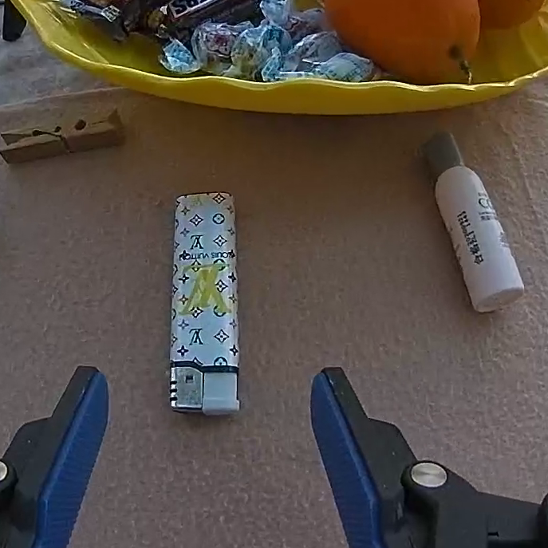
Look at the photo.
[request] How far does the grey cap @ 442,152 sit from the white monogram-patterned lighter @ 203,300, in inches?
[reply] about 4.4 inches
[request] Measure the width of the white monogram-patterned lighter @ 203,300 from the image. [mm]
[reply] about 22 millimeters
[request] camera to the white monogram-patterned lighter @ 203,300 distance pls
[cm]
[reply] about 17.1 centimeters
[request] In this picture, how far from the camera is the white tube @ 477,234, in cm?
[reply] about 15.8 centimeters
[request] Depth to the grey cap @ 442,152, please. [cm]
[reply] about 18.1 centimeters
